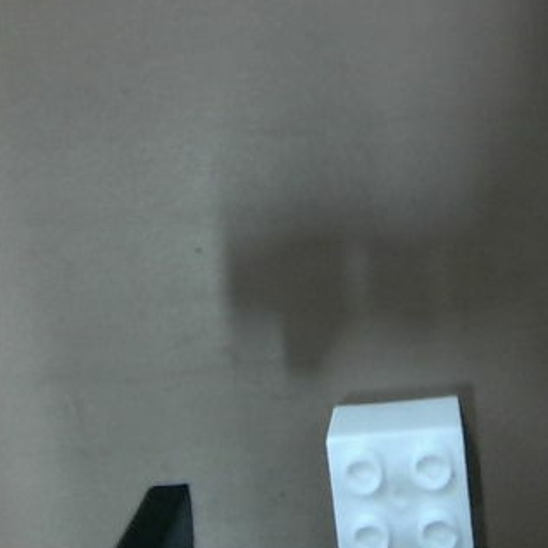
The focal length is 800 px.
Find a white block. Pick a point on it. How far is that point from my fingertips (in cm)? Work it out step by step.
Where the fingertips would meet: at (440, 490), depth ≈ 16.0 cm
White block: at (395, 452), depth ≈ 18.3 cm
Ahead = object depth - fingertip depth = 18.3 - 16.0 = 2.3 cm
Right of the fingertips ≈ -0.9 cm
Down from the fingertips ≈ -0.1 cm
Distance = √(ahead² + right² + down²) = √(2.3² + (-0.9)² + (-0.1)²) = 2.5 cm
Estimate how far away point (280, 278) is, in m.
0.191
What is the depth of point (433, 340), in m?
0.191
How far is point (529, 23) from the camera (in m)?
0.178
